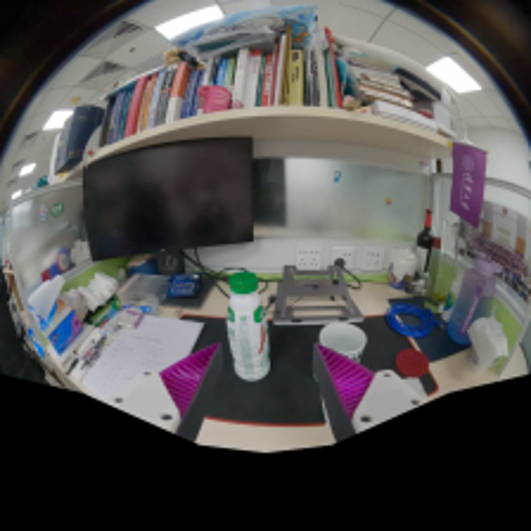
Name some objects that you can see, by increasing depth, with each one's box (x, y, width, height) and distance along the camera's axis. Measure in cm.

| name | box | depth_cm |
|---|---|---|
| white bottle | [228, 273, 42, 109] | 27.4 |
| black desk mat | [185, 315, 254, 109] | 29.4 |
| red round lid | [396, 348, 33, 29] | 30.3 |
| white cup | [320, 322, 47, 38] | 32.8 |
| white paper sheet | [83, 315, 121, 86] | 39.3 |
| blue cable coil | [386, 303, 55, 36] | 43.6 |
| black monitor | [83, 137, 171, 124] | 53.7 |
| dark wine bottle | [417, 209, 17, 64] | 54.6 |
| gray laptop stand | [273, 266, 90, 59] | 64.6 |

